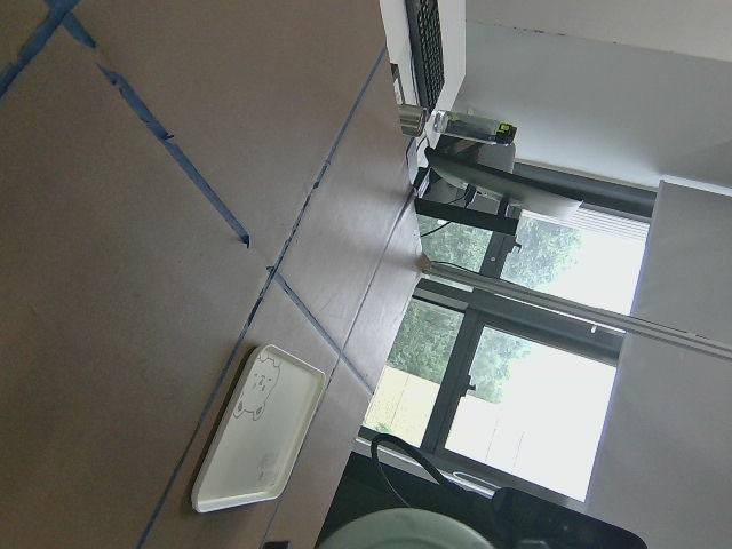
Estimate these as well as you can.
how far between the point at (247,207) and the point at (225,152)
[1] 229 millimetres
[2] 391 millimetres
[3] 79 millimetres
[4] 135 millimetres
[3] 79 millimetres
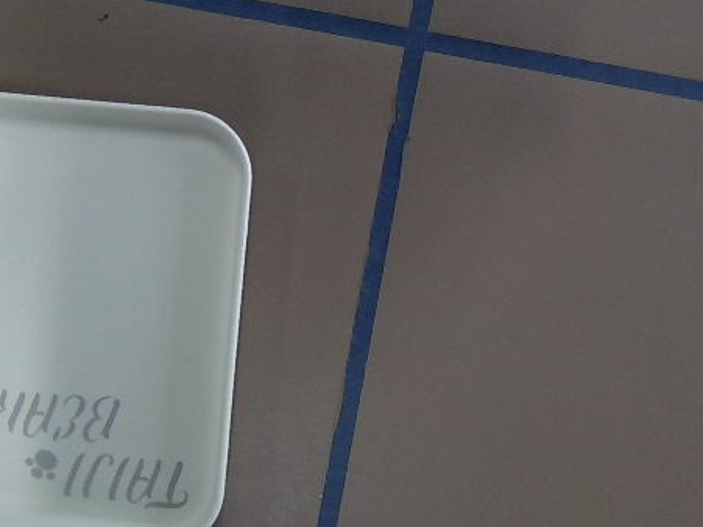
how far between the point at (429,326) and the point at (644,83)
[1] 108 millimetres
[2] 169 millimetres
[2] 169 millimetres
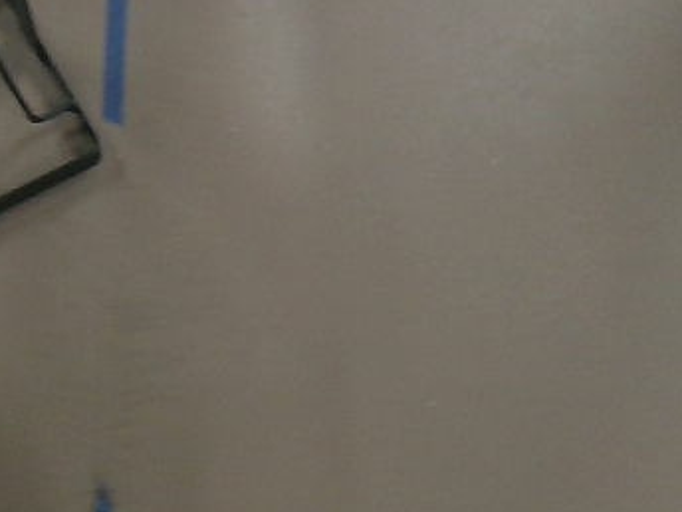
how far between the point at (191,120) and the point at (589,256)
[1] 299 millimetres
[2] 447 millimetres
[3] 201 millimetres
[3] 201 millimetres
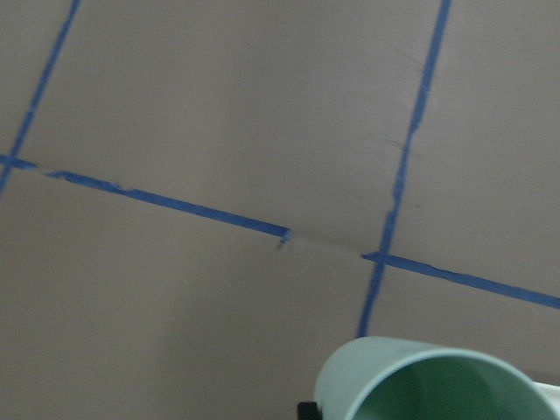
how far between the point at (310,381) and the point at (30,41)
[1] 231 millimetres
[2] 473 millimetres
[2] 473 millimetres
